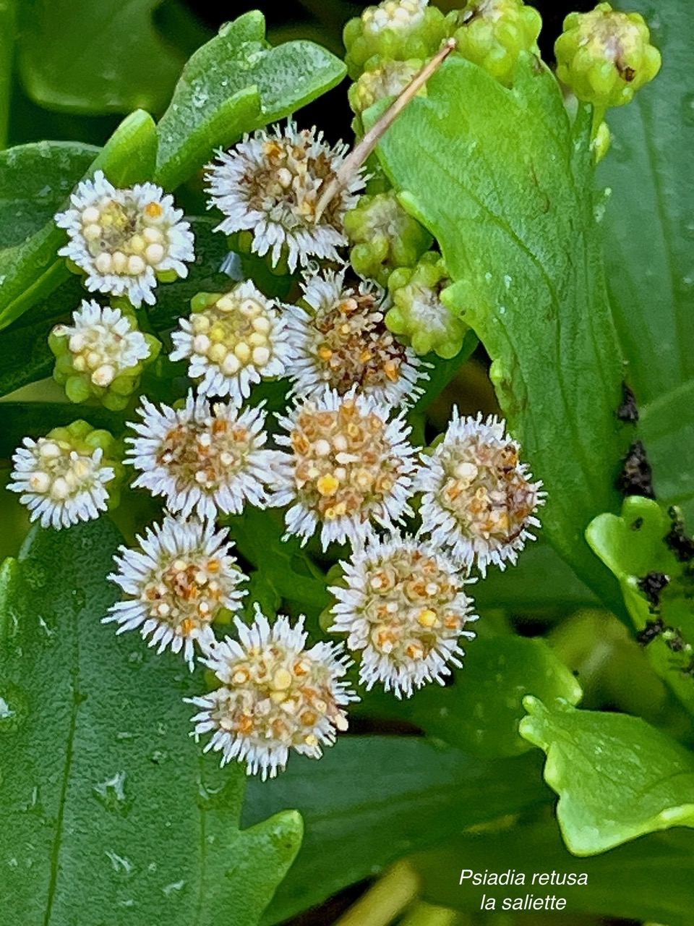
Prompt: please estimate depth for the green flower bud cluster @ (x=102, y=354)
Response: ~85 mm.

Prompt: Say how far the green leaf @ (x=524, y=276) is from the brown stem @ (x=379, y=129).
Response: ~11 mm.

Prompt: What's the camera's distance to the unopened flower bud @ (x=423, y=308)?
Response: ~86 mm.

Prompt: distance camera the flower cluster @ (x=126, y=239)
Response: ~85 mm.

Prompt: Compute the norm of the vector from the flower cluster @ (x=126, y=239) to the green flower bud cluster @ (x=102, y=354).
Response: ~6 mm.

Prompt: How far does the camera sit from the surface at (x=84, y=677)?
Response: ~91 mm.

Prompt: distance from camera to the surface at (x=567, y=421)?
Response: ~95 mm.

